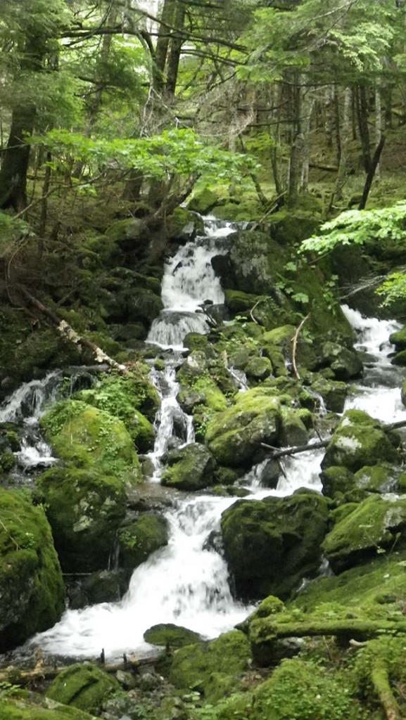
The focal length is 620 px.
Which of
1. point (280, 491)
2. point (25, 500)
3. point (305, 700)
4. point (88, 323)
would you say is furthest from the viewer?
point (88, 323)

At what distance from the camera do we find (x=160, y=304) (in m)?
16.1

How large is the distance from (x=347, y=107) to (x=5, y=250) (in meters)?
16.3

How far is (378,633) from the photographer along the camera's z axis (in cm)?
447

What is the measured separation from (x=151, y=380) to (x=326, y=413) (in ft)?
12.0

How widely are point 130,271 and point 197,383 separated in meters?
5.16

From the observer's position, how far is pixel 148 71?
13453mm

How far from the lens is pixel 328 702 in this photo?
154 inches

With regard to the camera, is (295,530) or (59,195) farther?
(59,195)

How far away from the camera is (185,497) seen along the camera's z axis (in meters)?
9.80

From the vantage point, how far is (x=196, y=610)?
7996 mm

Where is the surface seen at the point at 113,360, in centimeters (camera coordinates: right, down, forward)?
(-188, 1, 1316)

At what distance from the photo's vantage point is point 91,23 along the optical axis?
1577cm

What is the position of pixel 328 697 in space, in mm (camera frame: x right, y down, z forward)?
(796, 2149, 3969)

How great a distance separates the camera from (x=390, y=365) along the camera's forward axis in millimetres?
15711

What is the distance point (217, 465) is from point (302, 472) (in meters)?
1.46

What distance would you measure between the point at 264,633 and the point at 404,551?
2654 mm

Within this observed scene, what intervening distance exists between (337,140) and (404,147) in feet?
9.36

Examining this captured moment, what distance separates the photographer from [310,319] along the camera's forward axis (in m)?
17.0

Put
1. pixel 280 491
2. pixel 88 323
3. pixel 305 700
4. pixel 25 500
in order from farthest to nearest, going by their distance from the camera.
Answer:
pixel 88 323 > pixel 280 491 > pixel 25 500 > pixel 305 700

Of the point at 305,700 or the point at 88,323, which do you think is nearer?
the point at 305,700

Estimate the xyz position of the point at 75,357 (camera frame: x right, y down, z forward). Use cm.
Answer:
(-271, -5, 1328)

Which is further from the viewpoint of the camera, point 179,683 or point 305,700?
point 179,683
